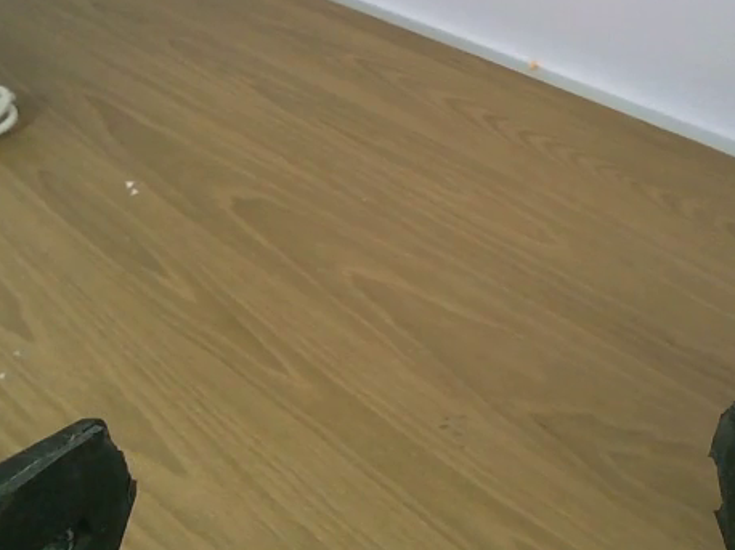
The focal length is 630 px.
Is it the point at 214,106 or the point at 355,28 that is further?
the point at 355,28

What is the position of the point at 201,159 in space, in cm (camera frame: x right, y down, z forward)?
(-12.1, -8.5, 46.5)

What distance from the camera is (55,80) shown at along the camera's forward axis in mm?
547

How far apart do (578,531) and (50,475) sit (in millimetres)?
262

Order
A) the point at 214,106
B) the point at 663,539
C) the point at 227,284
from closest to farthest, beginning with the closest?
the point at 663,539
the point at 227,284
the point at 214,106

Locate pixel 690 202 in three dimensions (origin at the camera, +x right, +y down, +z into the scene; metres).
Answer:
(0.208, -0.046, 0.387)

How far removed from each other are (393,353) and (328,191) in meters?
0.14

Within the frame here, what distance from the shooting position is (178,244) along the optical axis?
0.42m

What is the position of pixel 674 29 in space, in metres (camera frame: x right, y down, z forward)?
(0.210, -0.167, 0.402)

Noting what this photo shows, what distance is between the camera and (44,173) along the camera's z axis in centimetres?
47.6

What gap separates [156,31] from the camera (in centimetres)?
57.8

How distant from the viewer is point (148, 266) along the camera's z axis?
41.1 centimetres

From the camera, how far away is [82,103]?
0.52 m

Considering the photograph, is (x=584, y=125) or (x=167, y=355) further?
(x=584, y=125)

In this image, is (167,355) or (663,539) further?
(167,355)

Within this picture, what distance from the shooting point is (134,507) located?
0.32m

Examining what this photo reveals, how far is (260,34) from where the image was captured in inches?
21.81

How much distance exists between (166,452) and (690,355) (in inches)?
11.04

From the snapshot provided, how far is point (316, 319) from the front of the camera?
0.37 metres

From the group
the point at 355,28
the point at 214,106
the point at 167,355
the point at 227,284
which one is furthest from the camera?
the point at 355,28

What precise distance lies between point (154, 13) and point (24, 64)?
0.12m

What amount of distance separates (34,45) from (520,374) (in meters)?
0.53

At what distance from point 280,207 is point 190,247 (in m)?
0.06
